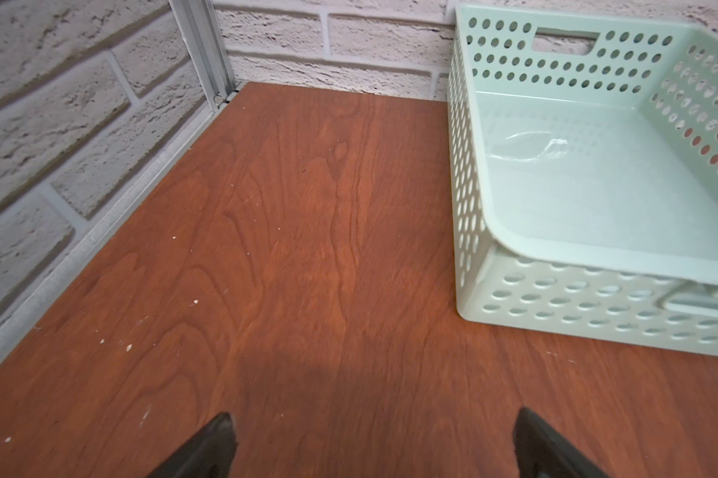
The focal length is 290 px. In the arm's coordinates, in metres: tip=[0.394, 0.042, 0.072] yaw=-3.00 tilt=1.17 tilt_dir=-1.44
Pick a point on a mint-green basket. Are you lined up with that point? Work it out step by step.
Mint-green basket: pixel (622, 151)
Spot straight below the gripper: (375, 447)
Gap right in the image ≈ 0.257 m
Gap up in the image ≈ 0.242 m
Image right, in the arm's axes = (cos(yaw), sin(yaw)) = (cos(-3.00), sin(-3.00)) = (-0.990, -0.141)
Image up, in the arm's axes = (-sin(yaw), cos(yaw)) = (0.141, -0.990)
Move = gap right × image right + gap up × image up = 0.257 × (-0.990, -0.141) + 0.242 × (0.141, -0.990) = (-0.220, -0.276) m
Goal = tip + move = (0.394, 0.042) + (-0.220, -0.276) = (0.174, -0.234) m
Length of the move = √((-0.220)² + (-0.276)²) = 0.353 m
Lined up (within 0.02 m)? 0.353 ≥ 0.02, so no
